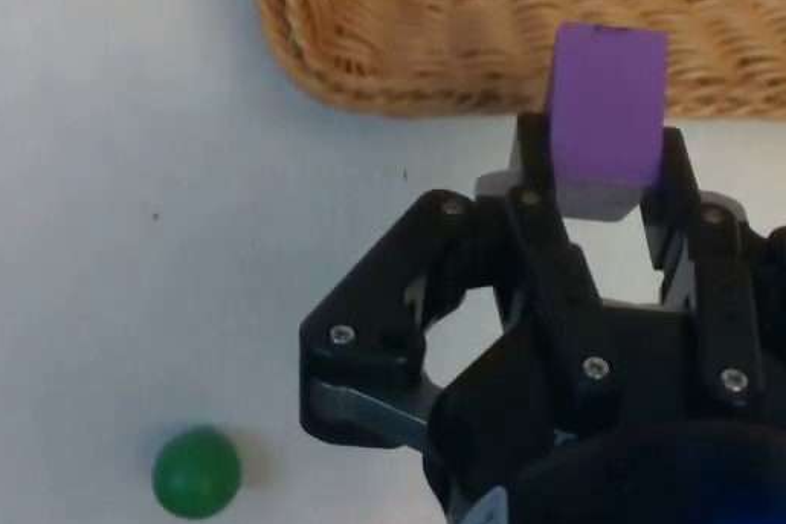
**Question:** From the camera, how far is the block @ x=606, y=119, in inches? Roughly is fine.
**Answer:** 8 inches

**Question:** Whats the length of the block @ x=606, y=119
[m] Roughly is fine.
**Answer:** 0.05 metres

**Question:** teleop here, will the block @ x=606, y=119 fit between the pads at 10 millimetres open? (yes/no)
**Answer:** no

